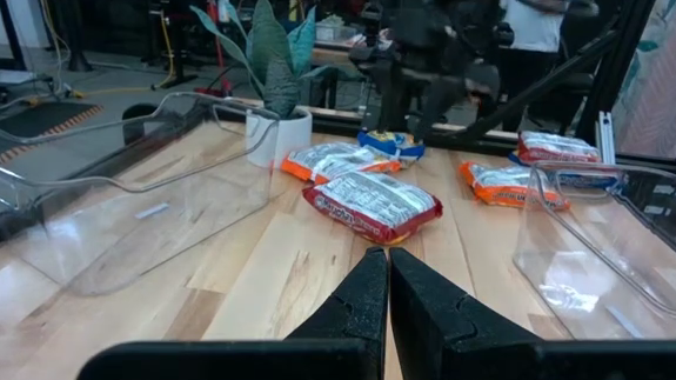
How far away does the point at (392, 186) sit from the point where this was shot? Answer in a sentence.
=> The distance between the lens and the point at (392, 186) is 476 mm.
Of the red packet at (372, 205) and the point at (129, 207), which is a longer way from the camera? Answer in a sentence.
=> Out of the red packet at (372, 205) and the point at (129, 207), the one further from the camera is the red packet at (372, 205).
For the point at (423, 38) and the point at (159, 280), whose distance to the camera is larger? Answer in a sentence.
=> Given the point at (423, 38) and the point at (159, 280), the farther one from the lens is the point at (423, 38).
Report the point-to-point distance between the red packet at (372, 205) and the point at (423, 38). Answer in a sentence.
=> The 3D distance between the red packet at (372, 205) and the point at (423, 38) comes to 198 mm.
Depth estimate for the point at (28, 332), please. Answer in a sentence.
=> From the look of it, the point at (28, 332) is 284 mm from the camera.
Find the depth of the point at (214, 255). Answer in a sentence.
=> The point at (214, 255) sits 395 mm from the camera.
